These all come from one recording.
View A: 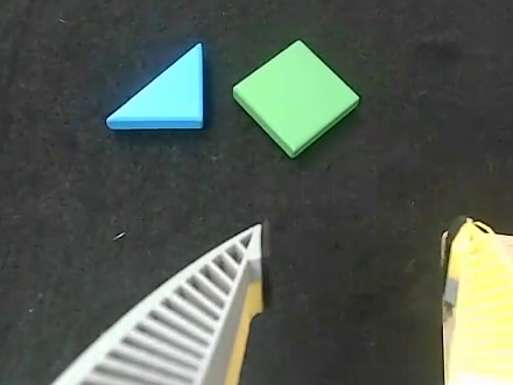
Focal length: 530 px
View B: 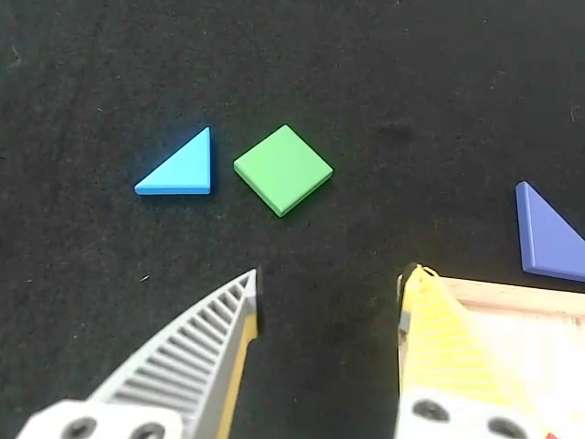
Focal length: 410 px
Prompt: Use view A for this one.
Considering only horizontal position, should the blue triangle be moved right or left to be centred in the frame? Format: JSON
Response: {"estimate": "right"}

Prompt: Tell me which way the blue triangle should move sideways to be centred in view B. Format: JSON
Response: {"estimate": "right"}

